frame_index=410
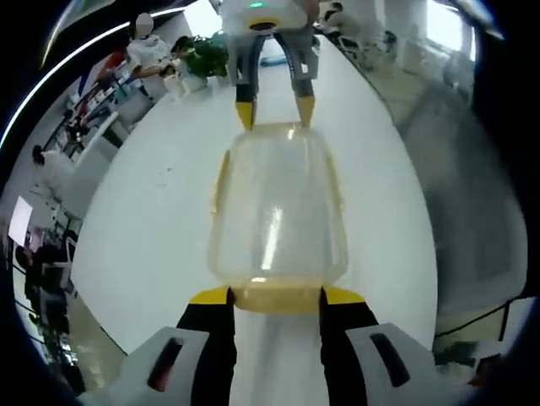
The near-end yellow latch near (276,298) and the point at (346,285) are 0.157 m apart.
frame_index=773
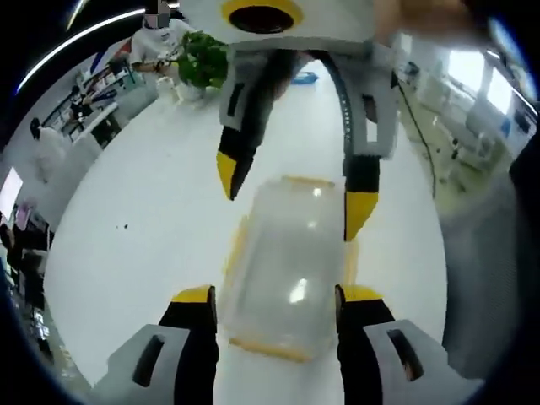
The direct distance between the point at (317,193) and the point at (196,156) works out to 0.268 m.
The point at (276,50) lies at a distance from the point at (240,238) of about 0.221 m.
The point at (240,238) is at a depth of 0.241 m.
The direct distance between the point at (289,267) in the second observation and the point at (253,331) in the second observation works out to 0.095 m.
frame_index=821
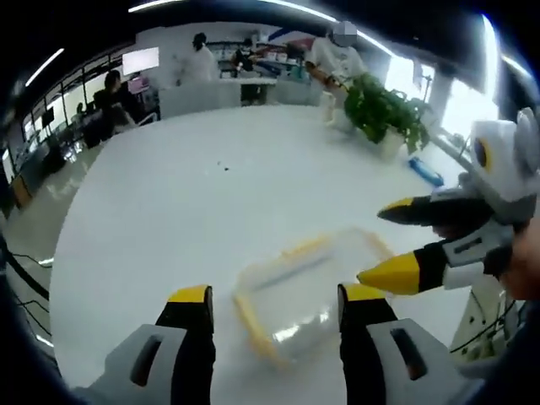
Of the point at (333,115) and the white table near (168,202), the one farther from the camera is the point at (333,115).
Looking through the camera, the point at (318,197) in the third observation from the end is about 0.217 m away.
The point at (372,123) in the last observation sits 0.527 m from the camera.
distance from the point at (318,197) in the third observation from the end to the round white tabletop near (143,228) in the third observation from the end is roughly 0.391 m
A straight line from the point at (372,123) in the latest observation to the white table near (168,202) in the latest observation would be 0.662 m long.
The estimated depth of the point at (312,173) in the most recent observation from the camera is 0.427 m.
